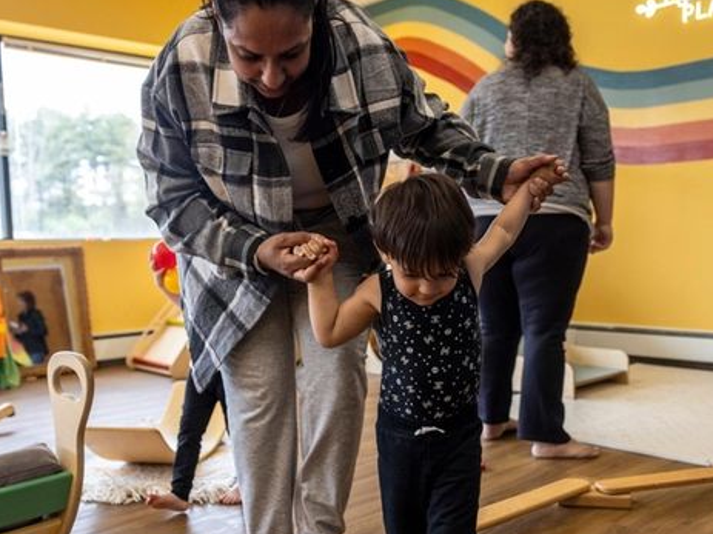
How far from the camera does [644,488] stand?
1.87 metres

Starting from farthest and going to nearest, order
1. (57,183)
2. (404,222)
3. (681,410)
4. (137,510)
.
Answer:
(57,183), (681,410), (137,510), (404,222)

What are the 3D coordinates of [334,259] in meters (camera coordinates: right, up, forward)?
(-0.03, 0.01, 1.06)

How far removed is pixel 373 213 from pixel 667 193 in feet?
10.5

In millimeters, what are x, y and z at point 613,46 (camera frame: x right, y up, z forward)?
(1474, 1263, 3997)

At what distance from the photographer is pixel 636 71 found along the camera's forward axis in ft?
12.8

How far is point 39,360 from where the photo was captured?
4.15m

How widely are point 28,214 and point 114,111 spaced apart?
0.95 meters

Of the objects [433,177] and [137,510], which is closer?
[433,177]

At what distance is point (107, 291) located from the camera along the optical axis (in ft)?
15.0

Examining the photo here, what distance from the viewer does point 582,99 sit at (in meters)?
2.25

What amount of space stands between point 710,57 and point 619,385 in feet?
5.85

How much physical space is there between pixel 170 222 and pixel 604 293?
3.43 m

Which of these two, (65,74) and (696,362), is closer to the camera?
(696,362)

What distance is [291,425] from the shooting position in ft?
4.19

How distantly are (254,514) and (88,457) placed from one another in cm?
141

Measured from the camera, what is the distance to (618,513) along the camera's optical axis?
1828 millimetres

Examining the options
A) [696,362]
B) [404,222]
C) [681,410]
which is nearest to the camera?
[404,222]

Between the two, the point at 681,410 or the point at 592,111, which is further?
the point at 681,410

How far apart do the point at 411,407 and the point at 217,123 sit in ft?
1.80

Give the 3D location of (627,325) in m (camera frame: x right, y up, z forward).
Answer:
(1.55, -0.33, 4.03)

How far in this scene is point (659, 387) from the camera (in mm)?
3270

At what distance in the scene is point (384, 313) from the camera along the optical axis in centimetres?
114
